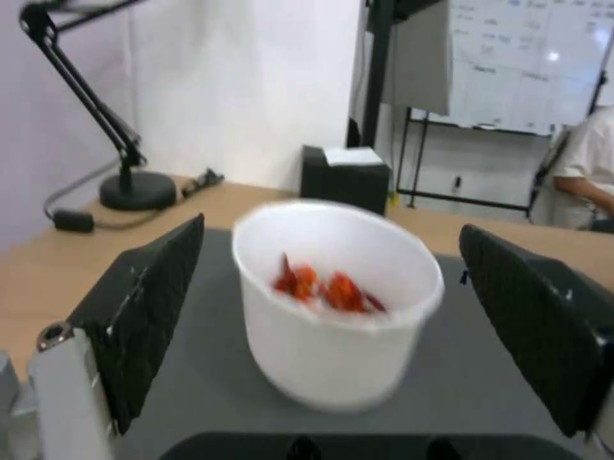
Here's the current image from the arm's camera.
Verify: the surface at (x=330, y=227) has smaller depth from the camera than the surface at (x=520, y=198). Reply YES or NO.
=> YES.
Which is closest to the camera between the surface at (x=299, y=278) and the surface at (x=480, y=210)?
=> The surface at (x=299, y=278).
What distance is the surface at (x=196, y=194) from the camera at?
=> About 73 centimetres.
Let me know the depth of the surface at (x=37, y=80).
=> About 72 centimetres.
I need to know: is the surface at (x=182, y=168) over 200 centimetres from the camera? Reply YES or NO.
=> NO.
